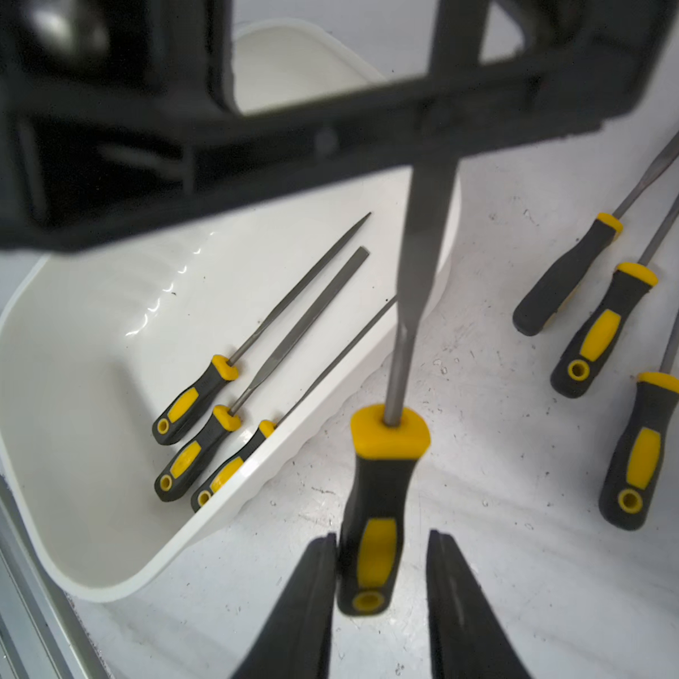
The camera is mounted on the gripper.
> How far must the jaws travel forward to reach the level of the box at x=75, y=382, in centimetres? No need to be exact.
Along the tool axis, the box at x=75, y=382 sits beyond the tool tip by 14 centimetres.
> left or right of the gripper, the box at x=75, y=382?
With respect to the fingers, the box at x=75, y=382 is located on the left.
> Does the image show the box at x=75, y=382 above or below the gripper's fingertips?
The box at x=75, y=382 appears above the gripper's fingertips in the image.
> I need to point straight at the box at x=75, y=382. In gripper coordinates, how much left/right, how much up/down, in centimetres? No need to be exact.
In gripper coordinates, pointing the fingers straight at the box at x=75, y=382 calls for a shift of 19 centimetres left and 4 centimetres down.
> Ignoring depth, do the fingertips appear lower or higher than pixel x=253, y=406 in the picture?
The fingertips are lower in the picture.
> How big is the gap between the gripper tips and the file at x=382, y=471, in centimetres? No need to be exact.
From the end effector fingertips to the file at x=382, y=471 it is 3 centimetres.
